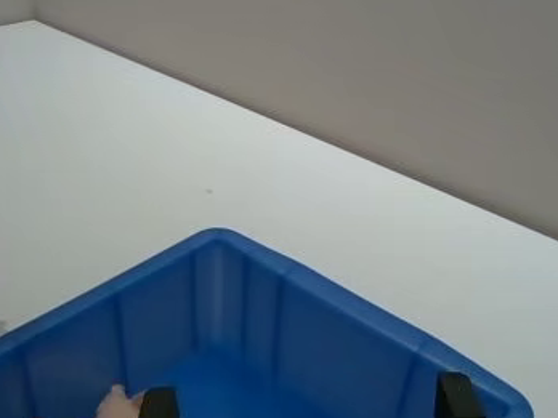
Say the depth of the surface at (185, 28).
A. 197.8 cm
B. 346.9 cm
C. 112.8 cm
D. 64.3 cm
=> D.
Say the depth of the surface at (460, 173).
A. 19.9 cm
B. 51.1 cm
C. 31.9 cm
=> B.
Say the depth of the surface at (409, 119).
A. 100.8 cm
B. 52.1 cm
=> B.
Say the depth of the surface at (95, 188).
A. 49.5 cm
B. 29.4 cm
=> A.
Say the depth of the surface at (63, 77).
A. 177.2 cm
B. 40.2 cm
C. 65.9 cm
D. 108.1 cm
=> C.
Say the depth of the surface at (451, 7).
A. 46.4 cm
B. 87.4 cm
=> A.
